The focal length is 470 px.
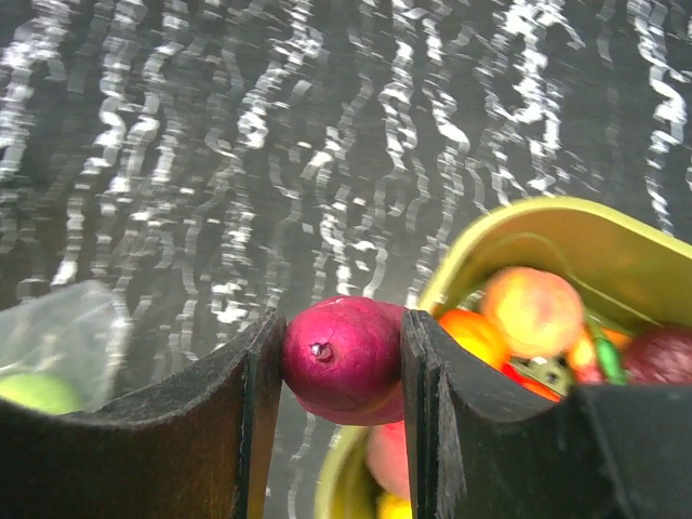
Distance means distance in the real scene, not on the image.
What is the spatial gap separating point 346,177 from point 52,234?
1.076 ft

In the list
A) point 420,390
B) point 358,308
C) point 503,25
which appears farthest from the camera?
point 503,25

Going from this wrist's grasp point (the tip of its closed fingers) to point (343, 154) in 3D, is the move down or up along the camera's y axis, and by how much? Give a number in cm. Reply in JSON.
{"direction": "up", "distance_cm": 13.0}

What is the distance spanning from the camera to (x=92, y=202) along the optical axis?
528 millimetres

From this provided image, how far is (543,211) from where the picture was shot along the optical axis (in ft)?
0.935

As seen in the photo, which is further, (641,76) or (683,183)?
(641,76)

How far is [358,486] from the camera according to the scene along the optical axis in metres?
0.307

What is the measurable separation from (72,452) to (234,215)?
471 millimetres

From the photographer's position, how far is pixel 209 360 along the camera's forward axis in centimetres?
10.0

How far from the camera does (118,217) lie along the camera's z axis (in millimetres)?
519

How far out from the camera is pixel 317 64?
1.747 ft

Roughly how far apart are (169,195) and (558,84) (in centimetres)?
43.1

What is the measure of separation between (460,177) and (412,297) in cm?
13.3

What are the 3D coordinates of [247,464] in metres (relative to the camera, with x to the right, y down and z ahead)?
(-0.019, 0.039, 0.089)

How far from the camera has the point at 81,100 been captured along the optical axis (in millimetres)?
567

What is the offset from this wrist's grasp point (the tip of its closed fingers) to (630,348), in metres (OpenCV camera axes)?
(0.209, 0.047, 0.180)

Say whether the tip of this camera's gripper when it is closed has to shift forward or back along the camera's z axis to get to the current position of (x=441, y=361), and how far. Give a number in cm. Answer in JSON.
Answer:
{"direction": "back", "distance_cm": 5.4}

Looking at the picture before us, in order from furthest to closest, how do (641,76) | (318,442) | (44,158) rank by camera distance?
(44,158)
(641,76)
(318,442)

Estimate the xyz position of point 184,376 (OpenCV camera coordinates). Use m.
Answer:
(-0.031, 0.022, 0.091)

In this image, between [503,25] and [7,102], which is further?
[7,102]

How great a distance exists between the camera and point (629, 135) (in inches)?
17.96

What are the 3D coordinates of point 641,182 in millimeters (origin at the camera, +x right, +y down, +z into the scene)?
(290, -76, 443)

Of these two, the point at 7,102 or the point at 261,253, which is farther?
the point at 7,102

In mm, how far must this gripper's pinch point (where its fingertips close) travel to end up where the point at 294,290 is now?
323

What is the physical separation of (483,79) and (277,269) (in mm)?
298

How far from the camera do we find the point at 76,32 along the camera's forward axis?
595mm

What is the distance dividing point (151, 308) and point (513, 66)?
0.457 meters
